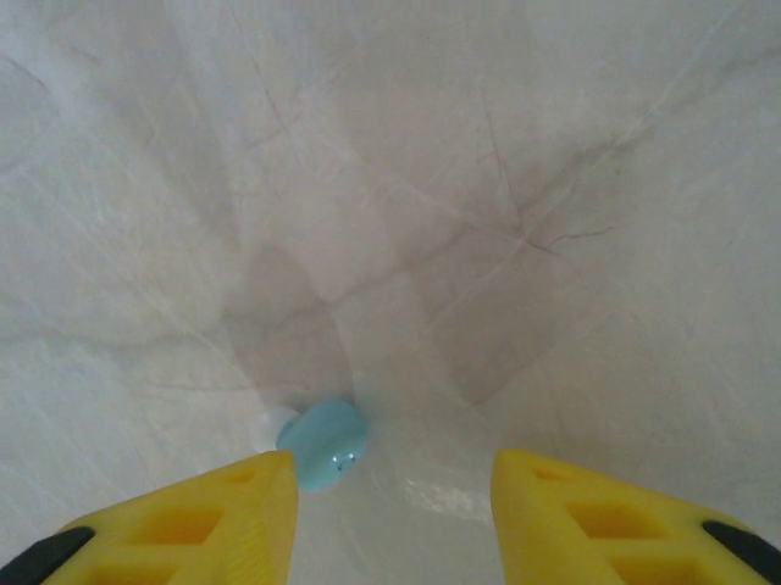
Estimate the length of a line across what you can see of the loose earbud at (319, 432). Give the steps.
Physical size ≈ 1.5 cm
Edges: (305, 410), (345, 472)
Size in the image = √((345 - 305)² + (472 - 410)²) = 74 px
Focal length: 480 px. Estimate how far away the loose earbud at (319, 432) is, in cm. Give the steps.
Distance from the camera = focal length · physical size / size in the image = 480 · 1.5 / 74 = 9.7 cm
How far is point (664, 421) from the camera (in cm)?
8.9
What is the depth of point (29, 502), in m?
0.150
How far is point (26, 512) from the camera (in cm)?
15.1
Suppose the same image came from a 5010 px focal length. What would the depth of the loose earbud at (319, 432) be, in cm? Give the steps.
Distance from the camera = focal length · physical size / size in the image = 5010 · 1.5 / 74 = 101.6 cm
